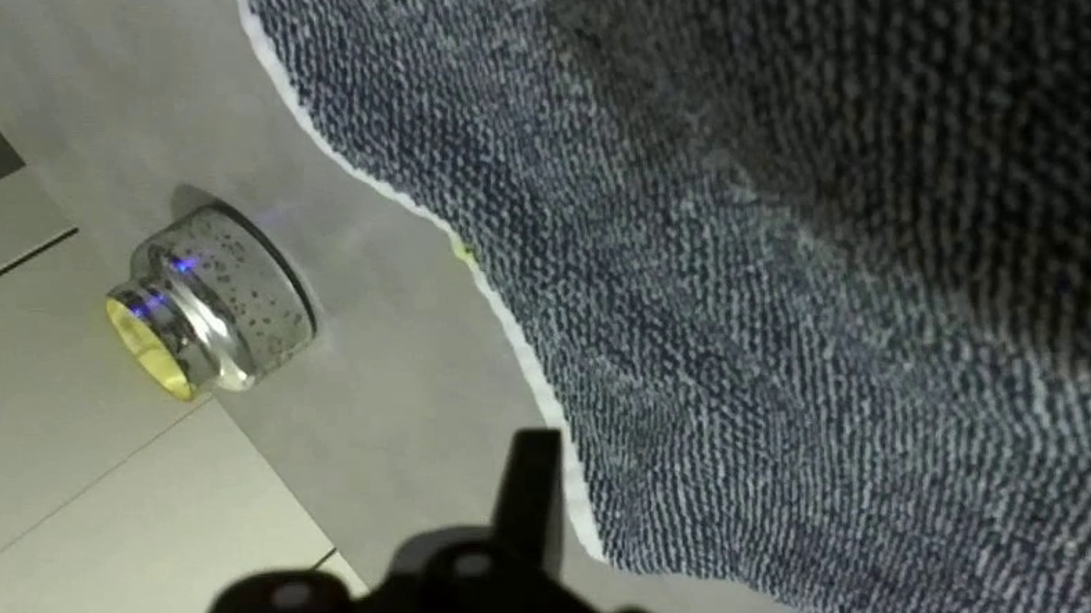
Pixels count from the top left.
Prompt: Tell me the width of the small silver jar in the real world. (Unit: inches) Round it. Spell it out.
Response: three inches

